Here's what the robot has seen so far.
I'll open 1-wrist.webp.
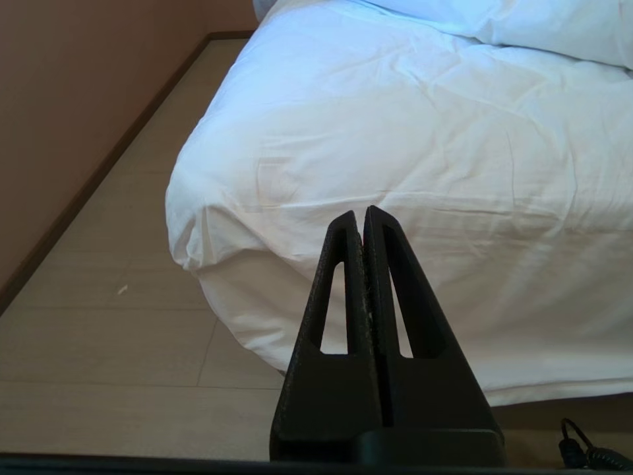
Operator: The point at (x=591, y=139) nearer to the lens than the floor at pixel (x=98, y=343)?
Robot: yes
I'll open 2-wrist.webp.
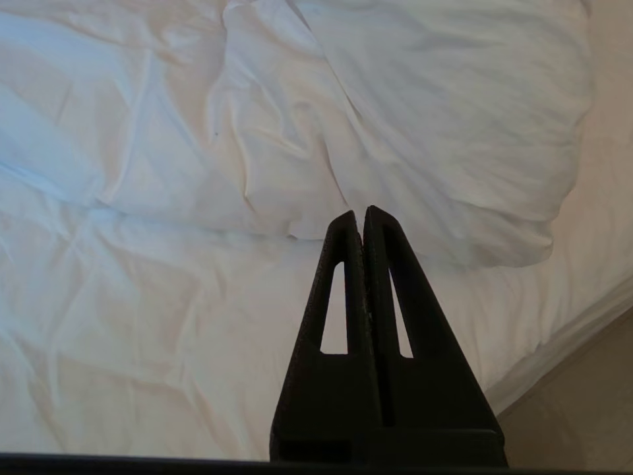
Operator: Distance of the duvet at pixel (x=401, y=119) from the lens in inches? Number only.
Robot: 12.1
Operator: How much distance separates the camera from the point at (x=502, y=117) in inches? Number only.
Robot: 10.9
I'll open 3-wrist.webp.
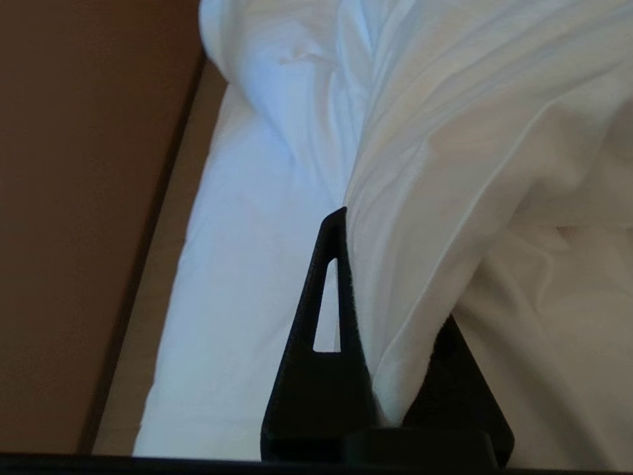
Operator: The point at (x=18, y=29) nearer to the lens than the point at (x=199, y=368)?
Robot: no
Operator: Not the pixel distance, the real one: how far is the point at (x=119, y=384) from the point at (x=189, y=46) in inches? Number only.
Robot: 61.3
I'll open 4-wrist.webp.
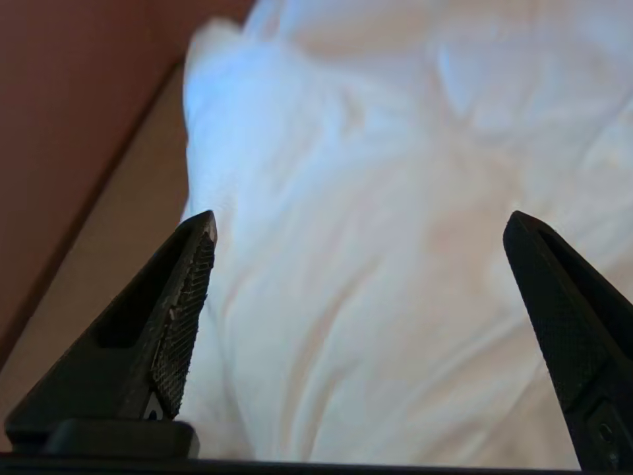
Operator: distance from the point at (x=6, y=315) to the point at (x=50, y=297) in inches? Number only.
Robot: 4.1
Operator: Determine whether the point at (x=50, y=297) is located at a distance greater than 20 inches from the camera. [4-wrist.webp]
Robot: yes
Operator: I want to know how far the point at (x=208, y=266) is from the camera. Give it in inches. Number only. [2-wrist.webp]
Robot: 16.2
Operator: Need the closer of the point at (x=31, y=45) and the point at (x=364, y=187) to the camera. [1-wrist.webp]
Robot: point at (x=364, y=187)
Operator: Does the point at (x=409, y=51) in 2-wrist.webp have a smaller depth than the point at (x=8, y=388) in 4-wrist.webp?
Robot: yes
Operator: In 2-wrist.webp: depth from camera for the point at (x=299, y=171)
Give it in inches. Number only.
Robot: 13.9
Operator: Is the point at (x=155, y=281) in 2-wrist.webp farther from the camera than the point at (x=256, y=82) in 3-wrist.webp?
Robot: no
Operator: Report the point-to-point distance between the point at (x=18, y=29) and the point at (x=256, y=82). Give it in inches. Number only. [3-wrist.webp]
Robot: 41.6
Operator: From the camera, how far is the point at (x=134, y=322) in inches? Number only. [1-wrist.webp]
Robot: 40.1
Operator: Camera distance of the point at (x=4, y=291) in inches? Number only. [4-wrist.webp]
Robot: 44.0
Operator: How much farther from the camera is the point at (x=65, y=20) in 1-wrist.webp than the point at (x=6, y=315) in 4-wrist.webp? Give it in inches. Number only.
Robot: 8.4
